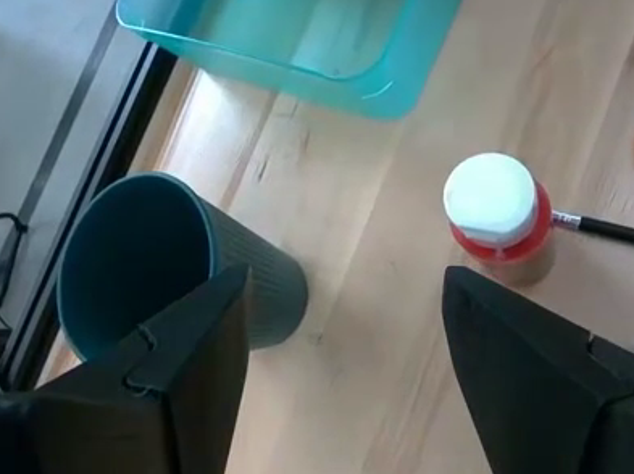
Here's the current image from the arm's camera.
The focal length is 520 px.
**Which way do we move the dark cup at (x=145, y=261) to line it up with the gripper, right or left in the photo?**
right

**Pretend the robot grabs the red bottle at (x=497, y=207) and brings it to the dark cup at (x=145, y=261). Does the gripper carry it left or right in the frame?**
left

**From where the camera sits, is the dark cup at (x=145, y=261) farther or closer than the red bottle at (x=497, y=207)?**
farther

